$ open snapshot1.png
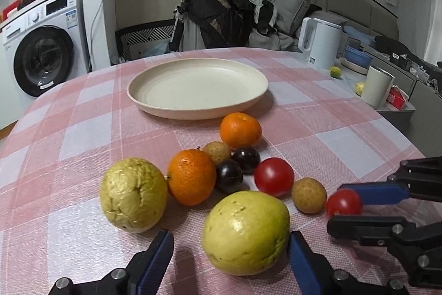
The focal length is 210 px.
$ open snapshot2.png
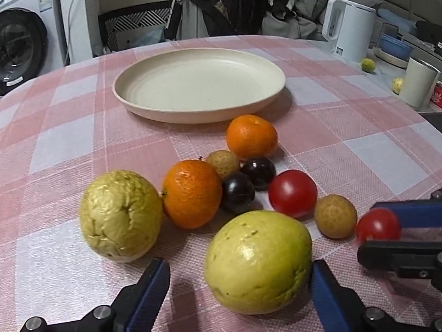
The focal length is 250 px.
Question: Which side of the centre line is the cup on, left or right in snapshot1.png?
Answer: right

